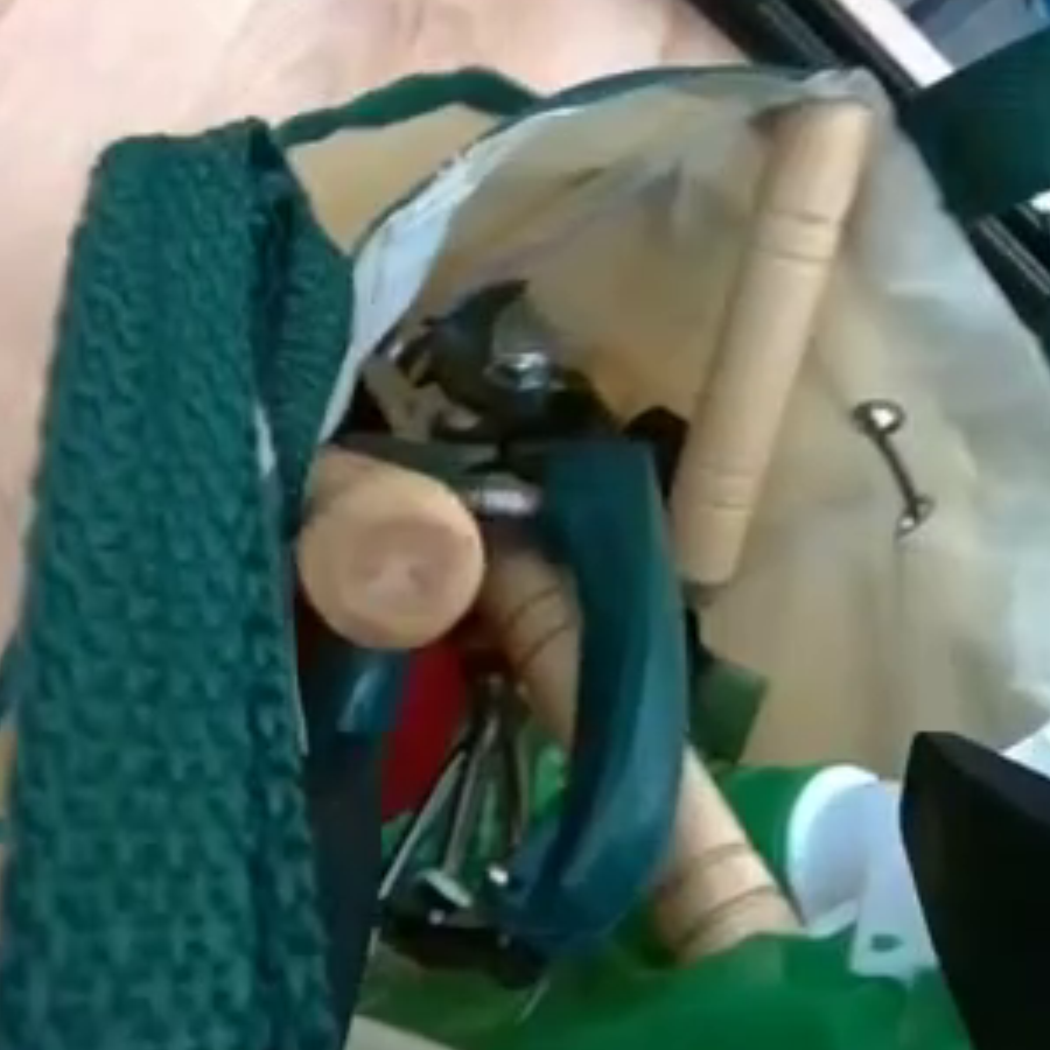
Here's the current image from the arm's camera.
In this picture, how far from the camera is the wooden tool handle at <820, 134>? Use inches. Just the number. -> 8.0
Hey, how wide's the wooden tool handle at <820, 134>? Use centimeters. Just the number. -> 1.6
